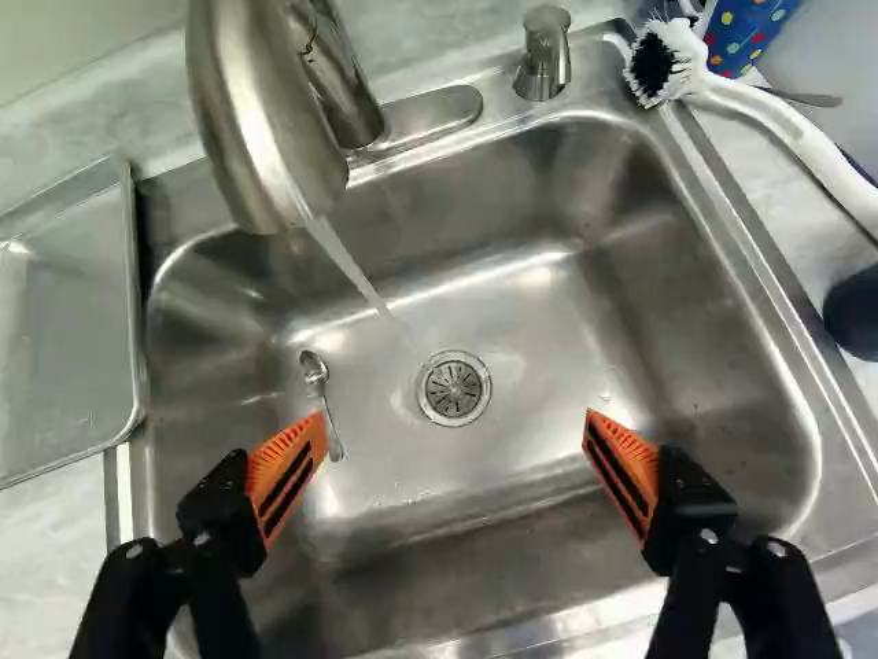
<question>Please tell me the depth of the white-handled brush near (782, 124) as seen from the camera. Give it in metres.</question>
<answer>Depth: 0.277 metres.</answer>
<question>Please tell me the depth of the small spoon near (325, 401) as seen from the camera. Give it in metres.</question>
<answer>Depth: 0.504 metres.</answer>
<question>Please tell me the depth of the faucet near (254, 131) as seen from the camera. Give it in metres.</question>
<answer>Depth: 0.112 metres.</answer>
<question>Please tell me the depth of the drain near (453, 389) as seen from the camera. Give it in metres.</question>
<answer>Depth: 0.500 metres.</answer>
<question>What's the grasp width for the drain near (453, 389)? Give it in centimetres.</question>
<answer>The drain near (453, 389): about 11.1 centimetres.</answer>
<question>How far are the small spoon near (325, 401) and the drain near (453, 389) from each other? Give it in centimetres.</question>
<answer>Close to 19.7 centimetres.</answer>
